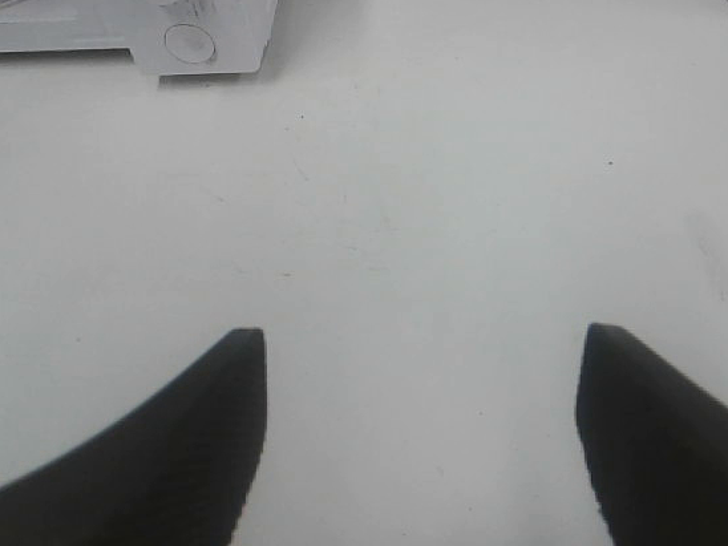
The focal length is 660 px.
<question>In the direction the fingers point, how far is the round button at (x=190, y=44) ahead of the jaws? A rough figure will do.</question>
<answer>40 centimetres.</answer>
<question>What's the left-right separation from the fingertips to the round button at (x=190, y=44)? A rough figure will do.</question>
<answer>Left by 16 centimetres.</answer>
